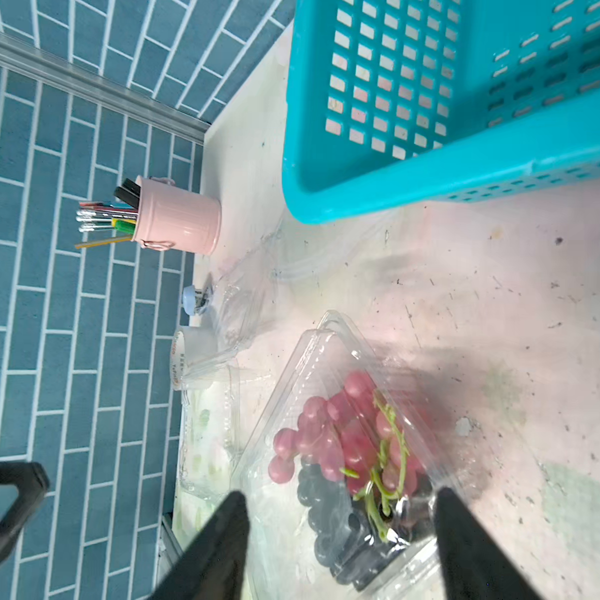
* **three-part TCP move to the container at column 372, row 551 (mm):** right 22, down 97, forward 42
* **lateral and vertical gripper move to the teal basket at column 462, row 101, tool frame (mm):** right 79, up 101
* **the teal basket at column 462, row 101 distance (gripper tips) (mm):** 214
